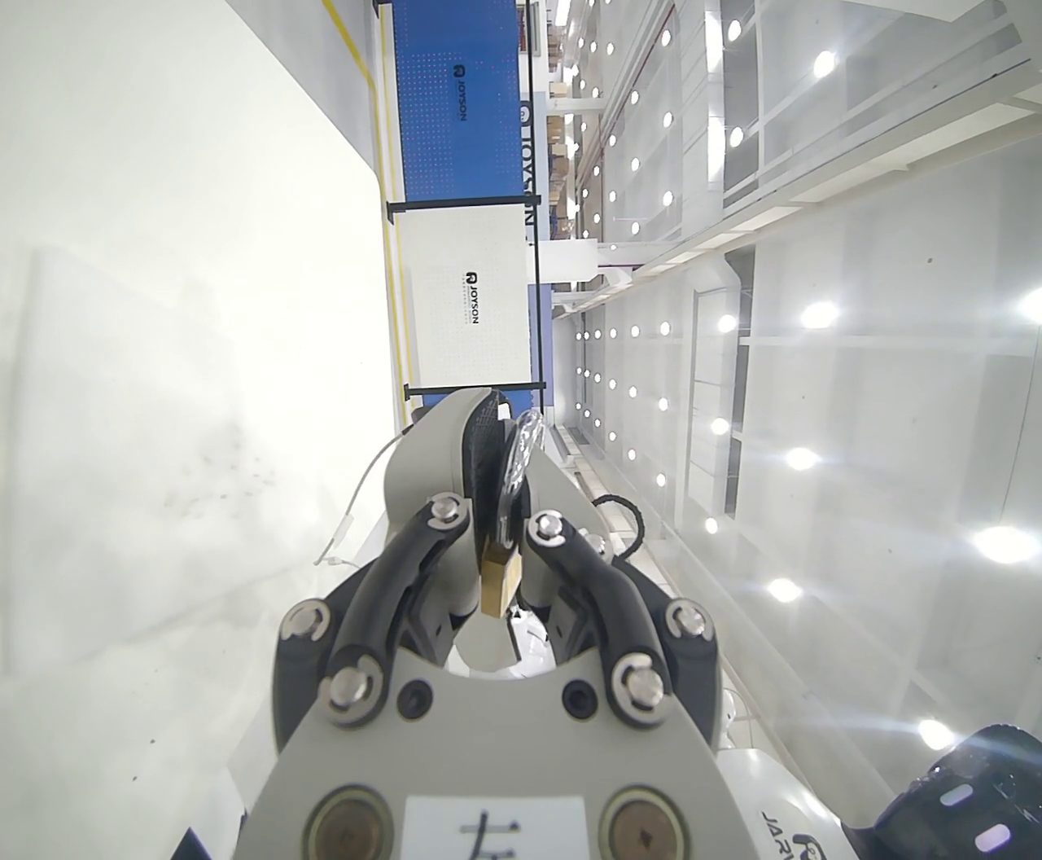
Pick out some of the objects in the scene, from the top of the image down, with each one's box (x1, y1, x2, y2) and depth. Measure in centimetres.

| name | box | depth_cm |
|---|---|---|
| blue partition panel | [392, 0, 523, 201] | 273.7 |
| white partition panel | [397, 204, 532, 387] | 310.8 |
| blue partition panel | [422, 391, 538, 418] | 344.3 |

